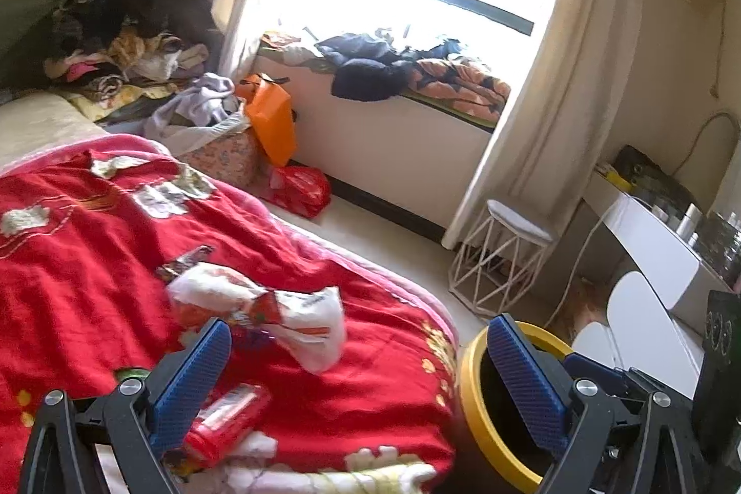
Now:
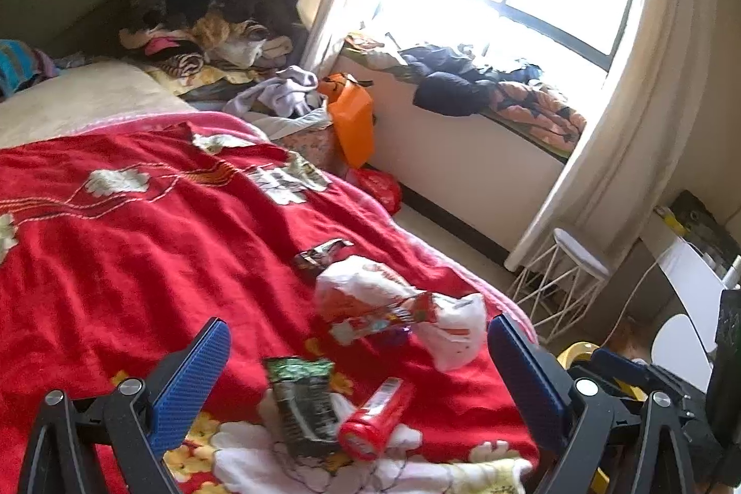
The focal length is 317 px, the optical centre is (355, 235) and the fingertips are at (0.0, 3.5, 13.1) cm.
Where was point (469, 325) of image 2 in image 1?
[328, 322]
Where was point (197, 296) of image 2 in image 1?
[74, 317]
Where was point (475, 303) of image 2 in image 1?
[327, 298]
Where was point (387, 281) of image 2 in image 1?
[229, 285]
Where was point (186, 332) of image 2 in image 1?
[62, 351]
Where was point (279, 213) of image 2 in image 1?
[152, 228]
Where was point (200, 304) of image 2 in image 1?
[75, 324]
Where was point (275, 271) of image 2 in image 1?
[143, 286]
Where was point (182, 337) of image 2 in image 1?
[59, 355]
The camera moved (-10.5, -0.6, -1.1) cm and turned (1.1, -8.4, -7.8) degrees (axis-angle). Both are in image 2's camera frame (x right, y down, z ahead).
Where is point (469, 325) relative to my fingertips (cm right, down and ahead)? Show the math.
In image 1: (328, 322)
Lens distortion: too large to triangulate
Depth ≈ 27.1 cm
Right of the camera ≈ 10.6 cm
Down from the camera ≈ 8.3 cm
Offset = (right, down, depth) - fingertips = (10.6, 8.3, 27.1) - (0.0, 3.5, 13.1) = (10.6, 4.8, 14.0) cm
Between the fingers? no
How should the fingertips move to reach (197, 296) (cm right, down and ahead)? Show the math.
In image 1: (74, 317)
Lens distortion: too large to triangulate
Depth ≈ 25.1 cm
Right of the camera ≈ -14.0 cm
Down from the camera ≈ 5.4 cm
Offset = (right, down, depth) - fingertips = (-14.0, 5.4, 25.1) - (0.0, 3.5, 13.1) = (-14.0, 1.9, 12.0) cm
Between the fingers? no
